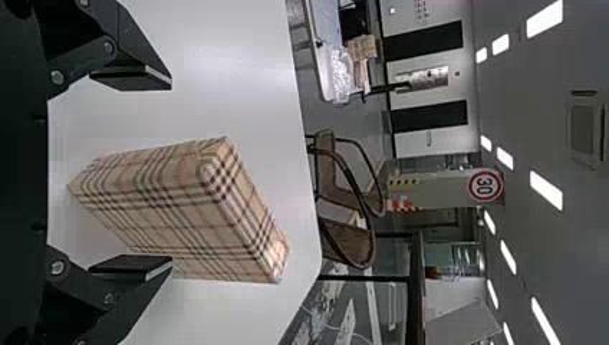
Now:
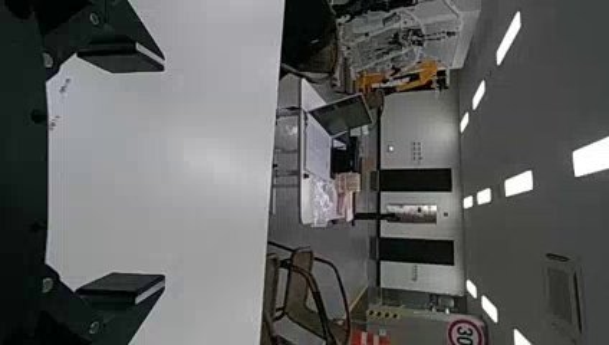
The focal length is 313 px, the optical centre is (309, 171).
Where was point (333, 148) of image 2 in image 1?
[341, 8]
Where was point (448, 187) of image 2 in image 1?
[459, 43]
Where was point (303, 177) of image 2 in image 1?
[317, 46]
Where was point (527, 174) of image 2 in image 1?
[556, 5]
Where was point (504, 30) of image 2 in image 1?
out of view
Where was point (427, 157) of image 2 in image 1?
[433, 12]
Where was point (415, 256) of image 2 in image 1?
[428, 122]
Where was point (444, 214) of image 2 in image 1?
[455, 74]
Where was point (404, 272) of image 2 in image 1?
[418, 140]
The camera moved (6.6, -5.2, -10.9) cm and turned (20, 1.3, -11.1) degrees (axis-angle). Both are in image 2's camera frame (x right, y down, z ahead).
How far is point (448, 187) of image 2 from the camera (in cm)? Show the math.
Same point in image 1: (459, 43)
Lens distortion: small
Without the rotation = (459, 43) rotated by (-20, -1.3, 11.1) degrees = (452, 186)
Disparity in x = 452 − 448 = 4 px, too small to triangulate
Depth by eye ≈ 912.6 cm
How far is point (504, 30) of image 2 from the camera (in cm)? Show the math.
Same point in image 1: out of view, so can't triangulate
Depth by eye ≈ 541.9 cm
